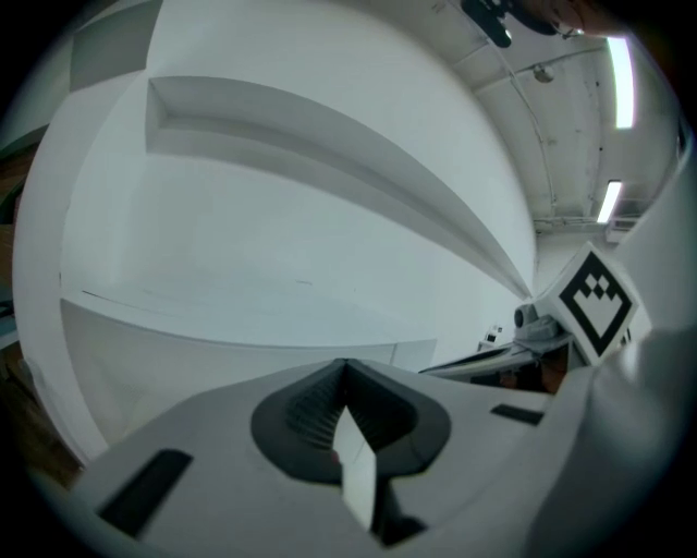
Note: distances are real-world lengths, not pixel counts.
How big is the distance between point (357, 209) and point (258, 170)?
332 millimetres

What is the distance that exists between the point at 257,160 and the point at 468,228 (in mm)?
1036

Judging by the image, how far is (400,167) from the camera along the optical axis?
0.488 metres

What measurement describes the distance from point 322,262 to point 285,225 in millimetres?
153

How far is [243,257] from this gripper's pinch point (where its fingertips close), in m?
0.413

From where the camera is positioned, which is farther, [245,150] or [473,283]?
[473,283]

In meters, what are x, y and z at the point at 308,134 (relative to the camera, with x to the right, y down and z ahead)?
(-0.120, -0.439, 0.398)

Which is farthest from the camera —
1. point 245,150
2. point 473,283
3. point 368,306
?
point 473,283

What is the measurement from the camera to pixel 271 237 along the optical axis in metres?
0.419

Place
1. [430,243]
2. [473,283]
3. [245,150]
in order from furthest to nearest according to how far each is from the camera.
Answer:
[473,283] → [430,243] → [245,150]

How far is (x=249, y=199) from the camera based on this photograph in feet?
1.251

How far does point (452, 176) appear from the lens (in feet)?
1.705

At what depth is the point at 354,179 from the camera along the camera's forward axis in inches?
20.42

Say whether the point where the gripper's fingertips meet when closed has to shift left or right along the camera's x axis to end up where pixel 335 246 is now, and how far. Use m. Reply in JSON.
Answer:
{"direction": "left", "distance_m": 0.047}

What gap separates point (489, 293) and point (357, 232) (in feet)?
4.680

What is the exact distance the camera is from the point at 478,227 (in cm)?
74.0

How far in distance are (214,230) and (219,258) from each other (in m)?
0.076

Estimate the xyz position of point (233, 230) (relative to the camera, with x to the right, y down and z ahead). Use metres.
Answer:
(-0.301, -0.127, 0.371)

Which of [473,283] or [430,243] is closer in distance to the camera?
[430,243]

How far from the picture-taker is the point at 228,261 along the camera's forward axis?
371 mm

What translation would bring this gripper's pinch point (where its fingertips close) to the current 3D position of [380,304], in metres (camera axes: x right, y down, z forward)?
(0.113, 0.044, 0.496)

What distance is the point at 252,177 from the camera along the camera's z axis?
37.5 centimetres

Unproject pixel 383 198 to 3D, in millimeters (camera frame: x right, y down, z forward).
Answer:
(135, -305, 582)

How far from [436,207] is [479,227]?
303 mm

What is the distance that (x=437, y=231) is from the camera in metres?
0.747

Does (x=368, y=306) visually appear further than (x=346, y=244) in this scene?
Yes

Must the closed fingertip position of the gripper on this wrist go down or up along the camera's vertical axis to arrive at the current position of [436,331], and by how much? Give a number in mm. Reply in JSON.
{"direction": "down", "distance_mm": 236}
